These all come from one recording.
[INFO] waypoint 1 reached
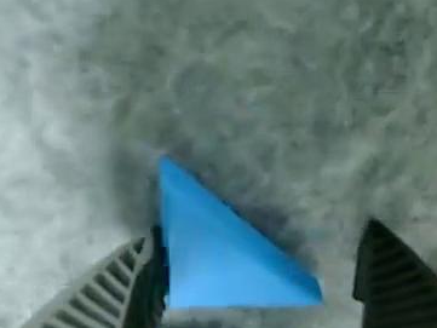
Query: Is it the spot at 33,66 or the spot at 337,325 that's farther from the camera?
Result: That would be the spot at 337,325.
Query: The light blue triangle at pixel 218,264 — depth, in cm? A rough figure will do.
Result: About 12 cm.
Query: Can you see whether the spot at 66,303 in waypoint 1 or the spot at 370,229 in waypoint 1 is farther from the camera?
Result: That would be the spot at 370,229 in waypoint 1.
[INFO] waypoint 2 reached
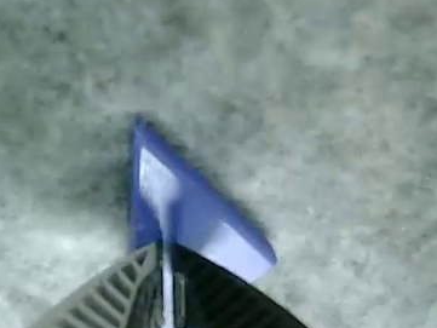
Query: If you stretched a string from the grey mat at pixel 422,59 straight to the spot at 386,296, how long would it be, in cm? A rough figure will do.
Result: About 8 cm apart.
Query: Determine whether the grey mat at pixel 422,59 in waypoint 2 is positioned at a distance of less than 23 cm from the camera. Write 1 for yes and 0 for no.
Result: 1
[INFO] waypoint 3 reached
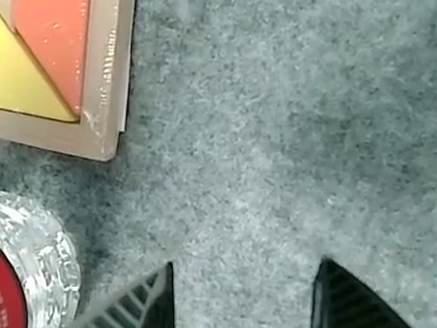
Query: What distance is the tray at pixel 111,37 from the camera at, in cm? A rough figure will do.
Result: 16 cm from the camera.
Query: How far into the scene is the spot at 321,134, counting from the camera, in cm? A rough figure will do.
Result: Around 15 cm.
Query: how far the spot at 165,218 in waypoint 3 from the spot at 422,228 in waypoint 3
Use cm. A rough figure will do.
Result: About 8 cm.
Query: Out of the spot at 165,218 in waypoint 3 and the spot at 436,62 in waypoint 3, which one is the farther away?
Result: The spot at 165,218 in waypoint 3 is further.
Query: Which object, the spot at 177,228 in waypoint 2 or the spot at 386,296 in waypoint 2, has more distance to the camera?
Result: The spot at 386,296 in waypoint 2, I'd say.
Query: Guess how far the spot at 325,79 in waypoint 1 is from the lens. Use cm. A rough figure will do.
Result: 11 cm.
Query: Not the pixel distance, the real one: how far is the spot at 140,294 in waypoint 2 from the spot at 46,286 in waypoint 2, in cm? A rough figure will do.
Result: My estimate is 4 cm.
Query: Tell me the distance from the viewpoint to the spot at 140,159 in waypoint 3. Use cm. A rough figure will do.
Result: It's about 17 cm away.
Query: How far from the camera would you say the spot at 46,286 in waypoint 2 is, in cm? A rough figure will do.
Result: That's 13 cm.
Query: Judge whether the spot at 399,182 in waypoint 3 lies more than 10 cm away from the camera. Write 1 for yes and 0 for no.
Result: 1
